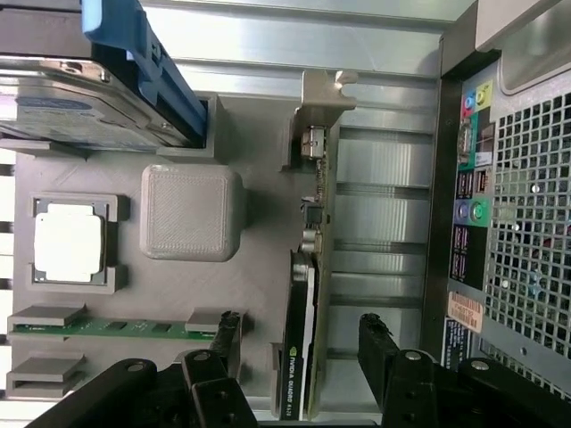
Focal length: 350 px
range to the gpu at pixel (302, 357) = 17.2 centimetres
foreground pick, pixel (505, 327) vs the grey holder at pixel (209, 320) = pixel (505, 327)
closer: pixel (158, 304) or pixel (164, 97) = pixel (164, 97)
